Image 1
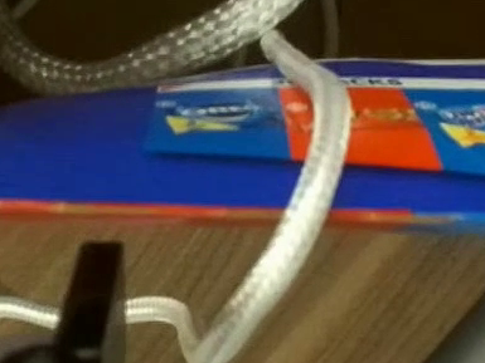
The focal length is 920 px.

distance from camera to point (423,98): 19.7 centimeters
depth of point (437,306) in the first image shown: 40.9 centimeters
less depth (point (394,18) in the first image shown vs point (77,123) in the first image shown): point (77,123) in the first image shown
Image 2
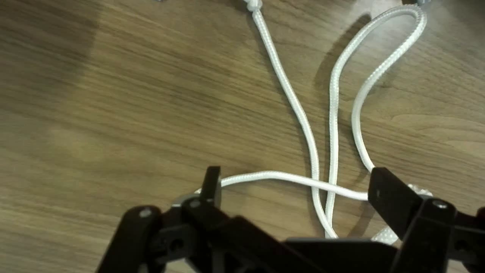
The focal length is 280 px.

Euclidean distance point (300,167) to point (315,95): 6.2 centimeters
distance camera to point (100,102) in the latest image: 19.8 centimeters
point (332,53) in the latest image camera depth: 21.3 centimeters
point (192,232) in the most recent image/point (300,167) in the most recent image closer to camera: point (192,232) in the most recent image
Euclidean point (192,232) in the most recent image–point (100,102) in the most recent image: 13.5 centimeters
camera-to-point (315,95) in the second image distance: 22.1 centimeters
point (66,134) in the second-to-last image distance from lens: 17.5 centimeters
